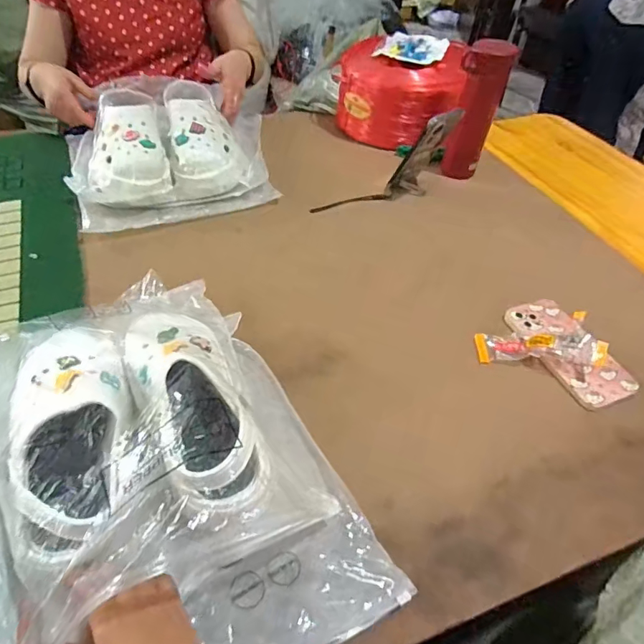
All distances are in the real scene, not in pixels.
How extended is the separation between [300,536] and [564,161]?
898mm

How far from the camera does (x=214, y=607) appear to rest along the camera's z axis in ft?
1.30

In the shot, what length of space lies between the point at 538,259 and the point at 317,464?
0.45m

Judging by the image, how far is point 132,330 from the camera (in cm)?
48.3

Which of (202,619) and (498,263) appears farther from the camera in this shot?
(498,263)

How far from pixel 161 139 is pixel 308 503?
632mm

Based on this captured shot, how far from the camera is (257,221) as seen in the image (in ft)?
2.43

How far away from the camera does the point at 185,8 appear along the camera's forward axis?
95.2 cm

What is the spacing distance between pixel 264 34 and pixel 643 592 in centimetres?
232.9

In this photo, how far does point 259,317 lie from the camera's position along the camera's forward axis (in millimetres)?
602

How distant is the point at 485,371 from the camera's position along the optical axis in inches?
22.91

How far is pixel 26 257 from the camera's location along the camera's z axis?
0.63 metres

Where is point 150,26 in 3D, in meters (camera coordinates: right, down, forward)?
(-0.356, -0.609, 0.942)

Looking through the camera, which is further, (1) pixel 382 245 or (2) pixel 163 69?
(2) pixel 163 69

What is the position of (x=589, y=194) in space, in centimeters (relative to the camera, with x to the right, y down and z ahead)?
(50.5, -24.1, 91.5)

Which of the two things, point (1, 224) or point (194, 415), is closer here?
point (194, 415)

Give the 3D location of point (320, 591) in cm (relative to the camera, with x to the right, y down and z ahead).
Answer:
(-0.2, 23.5, 40.3)

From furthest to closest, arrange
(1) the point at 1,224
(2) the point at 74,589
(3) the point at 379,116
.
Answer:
1. (3) the point at 379,116
2. (1) the point at 1,224
3. (2) the point at 74,589

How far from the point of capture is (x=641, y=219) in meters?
0.88

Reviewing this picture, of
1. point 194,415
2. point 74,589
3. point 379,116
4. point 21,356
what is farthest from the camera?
point 379,116

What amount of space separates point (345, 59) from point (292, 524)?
2.710 ft

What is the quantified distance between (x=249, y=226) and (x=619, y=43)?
1.22 meters

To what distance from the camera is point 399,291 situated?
0.68 metres
